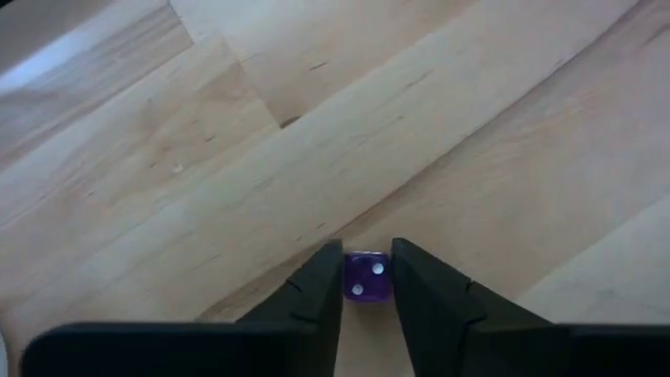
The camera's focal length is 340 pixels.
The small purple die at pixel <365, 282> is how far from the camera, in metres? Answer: 0.098 metres.
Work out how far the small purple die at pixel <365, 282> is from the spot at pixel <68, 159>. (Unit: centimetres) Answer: 10.5 centimetres.
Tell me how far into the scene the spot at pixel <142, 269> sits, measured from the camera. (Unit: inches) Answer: 4.2 inches.
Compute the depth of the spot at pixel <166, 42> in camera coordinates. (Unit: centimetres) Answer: 11.2 centimetres.
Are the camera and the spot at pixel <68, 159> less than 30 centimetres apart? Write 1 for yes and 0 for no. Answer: 1
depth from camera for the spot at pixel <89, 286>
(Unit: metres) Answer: 0.108 metres.
